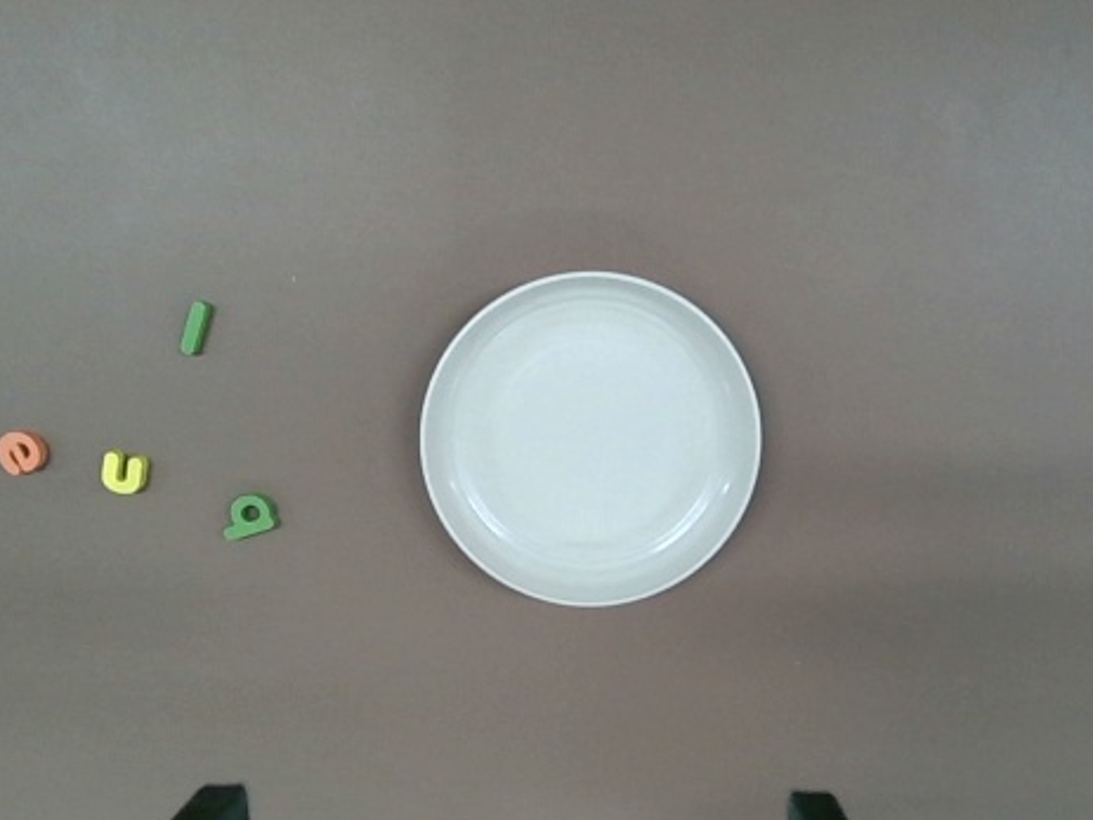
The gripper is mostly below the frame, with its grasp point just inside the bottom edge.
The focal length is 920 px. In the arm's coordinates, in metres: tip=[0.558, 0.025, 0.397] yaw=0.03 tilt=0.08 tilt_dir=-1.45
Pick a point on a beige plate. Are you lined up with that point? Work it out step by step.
Beige plate: at (591, 438)
Where the gripper would land: (556, 447)
Gap right in the image ≈ 0.021 m
Gap up in the image ≈ 0.005 m
Image right, in the arm's axes = (cos(yaw), sin(yaw)) = (cos(0.03), sin(0.03)) = (1.000, 0.030)
Image up, in the arm's axes = (-sin(yaw), cos(yaw)) = (-0.030, 1.000)
Move = gap right · image right + gap up · image up = 0.021 · (1.000, 0.030) + 0.005 · (-0.030, 1.000) = (0.021, 0.006) m
New position = tip + move = (0.558, 0.025) + (0.021, 0.006) = (0.579, 0.031) m
Distance to move = √(0.021² + 0.006²) = 0.022 m
Lined up (within 0.02 m)? 0.022 ≥ 0.02, so no
